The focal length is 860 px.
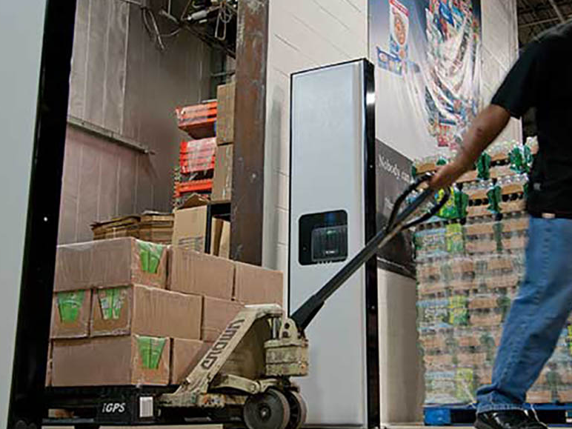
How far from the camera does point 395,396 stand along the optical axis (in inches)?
264

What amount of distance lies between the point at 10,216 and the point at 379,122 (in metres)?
4.78

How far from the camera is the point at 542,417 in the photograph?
618cm

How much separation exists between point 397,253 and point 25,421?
189 inches

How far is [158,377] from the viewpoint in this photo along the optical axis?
388 centimetres

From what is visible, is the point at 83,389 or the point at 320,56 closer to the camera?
the point at 83,389

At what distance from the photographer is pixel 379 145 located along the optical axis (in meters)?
6.94

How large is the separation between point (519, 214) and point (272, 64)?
2.06 metres

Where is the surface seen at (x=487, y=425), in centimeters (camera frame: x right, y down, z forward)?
(72, 75, 307)

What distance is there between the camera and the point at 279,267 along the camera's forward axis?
5.59 metres

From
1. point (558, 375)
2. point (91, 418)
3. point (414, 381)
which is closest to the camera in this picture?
point (91, 418)

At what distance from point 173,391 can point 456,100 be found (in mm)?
5950

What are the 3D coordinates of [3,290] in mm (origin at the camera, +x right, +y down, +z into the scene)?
(-839, 226, 2604)

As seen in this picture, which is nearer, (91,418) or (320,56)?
(91,418)

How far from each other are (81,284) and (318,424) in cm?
152

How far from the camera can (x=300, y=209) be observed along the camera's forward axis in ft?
16.5

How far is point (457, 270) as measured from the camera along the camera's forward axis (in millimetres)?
6285

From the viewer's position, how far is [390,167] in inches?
277

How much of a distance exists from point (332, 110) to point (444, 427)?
2230 mm

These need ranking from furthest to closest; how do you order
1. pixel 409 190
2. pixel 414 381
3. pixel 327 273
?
pixel 414 381 → pixel 327 273 → pixel 409 190

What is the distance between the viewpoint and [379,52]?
7.31 meters

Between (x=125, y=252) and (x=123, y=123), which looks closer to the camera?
(x=125, y=252)

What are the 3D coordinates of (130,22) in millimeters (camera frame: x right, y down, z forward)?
(-1798, -2226, 10027)
